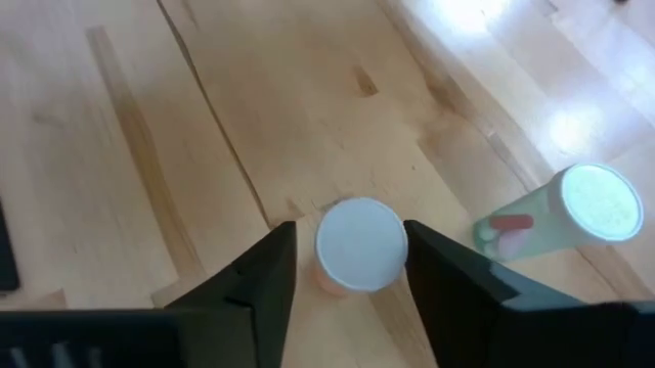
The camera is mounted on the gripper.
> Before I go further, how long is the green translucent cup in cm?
6
